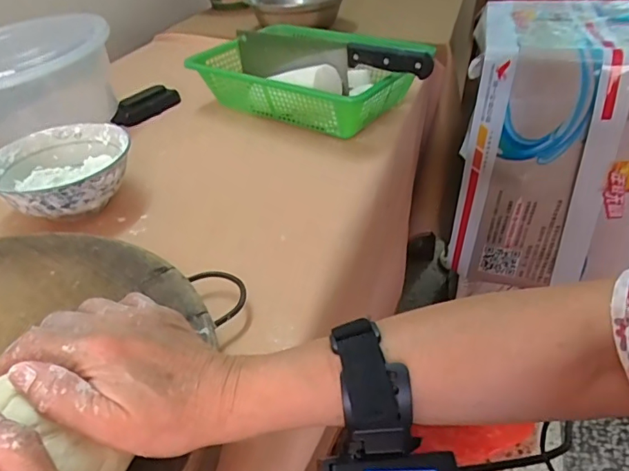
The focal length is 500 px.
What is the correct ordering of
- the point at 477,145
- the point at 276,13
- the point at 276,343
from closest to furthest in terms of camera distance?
the point at 276,343
the point at 477,145
the point at 276,13

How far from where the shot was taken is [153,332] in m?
0.271

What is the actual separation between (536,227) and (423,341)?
0.728m

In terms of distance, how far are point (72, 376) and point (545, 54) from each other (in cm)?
79.6

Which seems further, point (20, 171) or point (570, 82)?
point (570, 82)

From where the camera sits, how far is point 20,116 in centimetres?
70.2

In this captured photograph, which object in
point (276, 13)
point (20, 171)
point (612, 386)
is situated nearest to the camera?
point (612, 386)

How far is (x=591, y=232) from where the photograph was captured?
0.869 m

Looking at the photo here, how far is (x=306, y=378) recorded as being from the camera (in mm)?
261

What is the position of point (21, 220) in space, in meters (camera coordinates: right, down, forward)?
(-0.316, -0.017, 0.535)

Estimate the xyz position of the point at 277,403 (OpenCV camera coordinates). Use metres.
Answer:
(-0.019, 0.087, 0.258)

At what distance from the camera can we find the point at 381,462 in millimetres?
268

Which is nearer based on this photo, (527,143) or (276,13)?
(527,143)

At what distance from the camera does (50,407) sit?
22.9 centimetres

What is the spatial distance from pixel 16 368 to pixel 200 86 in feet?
2.125

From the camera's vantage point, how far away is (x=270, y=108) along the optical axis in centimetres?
69.9

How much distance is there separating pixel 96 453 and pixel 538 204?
2.713ft

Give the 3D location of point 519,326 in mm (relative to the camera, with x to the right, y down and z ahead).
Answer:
(105, 47, 256)

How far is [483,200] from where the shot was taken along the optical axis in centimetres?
91.9

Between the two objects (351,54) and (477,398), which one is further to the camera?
(351,54)

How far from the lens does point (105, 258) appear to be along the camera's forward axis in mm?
418

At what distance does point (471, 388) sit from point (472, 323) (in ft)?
0.108

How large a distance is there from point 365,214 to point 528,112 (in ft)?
1.308
